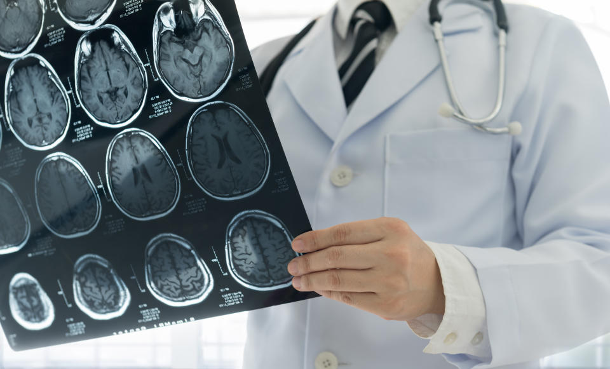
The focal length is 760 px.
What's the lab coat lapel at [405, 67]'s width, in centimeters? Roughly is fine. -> 7 cm
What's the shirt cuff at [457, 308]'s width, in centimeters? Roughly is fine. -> 7 cm
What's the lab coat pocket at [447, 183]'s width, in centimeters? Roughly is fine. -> 12 cm
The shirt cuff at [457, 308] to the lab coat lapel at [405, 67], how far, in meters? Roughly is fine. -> 0.28 m
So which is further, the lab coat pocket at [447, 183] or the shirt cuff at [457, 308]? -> the lab coat pocket
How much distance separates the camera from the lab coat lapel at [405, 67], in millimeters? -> 795 mm
